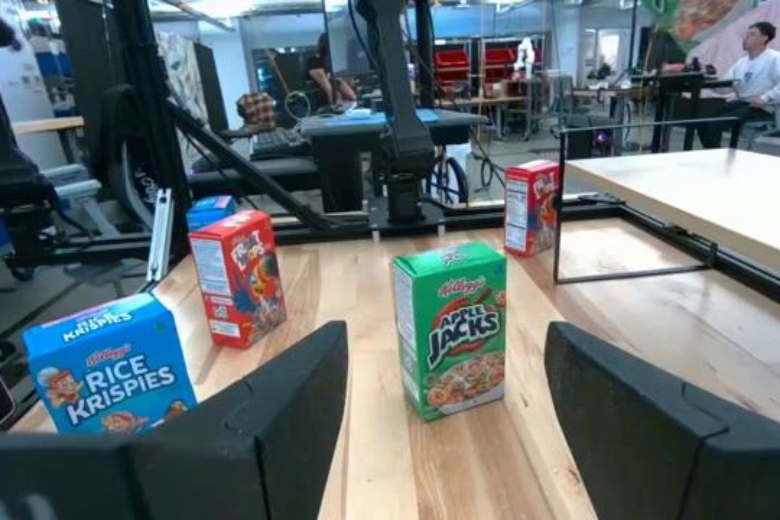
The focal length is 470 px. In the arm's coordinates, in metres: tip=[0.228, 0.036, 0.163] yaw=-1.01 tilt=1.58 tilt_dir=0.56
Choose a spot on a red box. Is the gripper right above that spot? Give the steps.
Red box: pixel (234, 257)
Spot straight below the gripper: below the image
Error right in the image ≈ -0.178 m
Error up in the image ≈ 0.320 m
Image right, in the arm's axes = (cos(yaw), sin(yaw)) = (cos(-1.01), sin(-1.01)) = (0.532, -0.847)
Image up, in the arm's axes = (-sin(yaw), cos(yaw)) = (0.847, 0.532)
Move = error right · image right + error up · image up = -0.178 · (0.532, -0.847) + 0.320 · (0.847, 0.532) = (0.176, 0.321) m
New position = tip + move = (0.228, 0.036) + (0.176, 0.321) = (0.404, 0.357) m
Length of the move = √(0.176² + 0.321²) = 0.366 m
Lined up (within 0.02 m)? 0.366 ≥ 0.02, so no
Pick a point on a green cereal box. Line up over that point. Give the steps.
Green cereal box: pixel (449, 280)
Spot straight below the gripper: below the image
Error right in the image ≈ 0.015 m
Error up in the image ≈ 0.199 m
Image right, in the arm's axes = (cos(yaw), sin(yaw)) = (cos(-1.01), sin(-1.01)) = (0.532, -0.847)
Image up, in the arm's axes = (-sin(yaw), cos(yaw)) = (0.847, 0.532)
Move = error right · image right + error up · image up = 0.015 · (0.532, -0.847) + 0.199 · (0.847, 0.532) = (0.177, 0.093) m
New position = tip + move = (0.228, 0.036) + (0.177, 0.093) = (0.405, 0.129) m
Length of the move = √(0.177² + 0.093²) = 0.200 m
Lined up before the move (within 0.02 m)? 0.200 ≥ 0.02, so no
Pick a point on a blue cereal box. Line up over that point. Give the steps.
Blue cereal box: pixel (109, 374)
Spot straight below the gripper: below the image
Error right in the image ≈ -0.189 m
Error up in the image ≈ 0.134 m
Image right, in the arm's axes = (cos(yaw), sin(yaw)) = (cos(-1.01), sin(-1.01)) = (0.532, -0.847)
Image up, in the arm's axes = (-sin(yaw), cos(yaw)) = (0.847, 0.532)
Move = error right · image right + error up · image up = -0.189 · (0.532, -0.847) + 0.134 · (0.847, 0.532) = (0.013, 0.231) m
New position = tip + move = (0.228, 0.036) + (0.013, 0.231) = (0.241, 0.267) m
Length of the move = √(0.013² + 0.231²) = 0.231 m
Lined up before the move (within 0.02 m)? 0.231 ≥ 0.02, so no
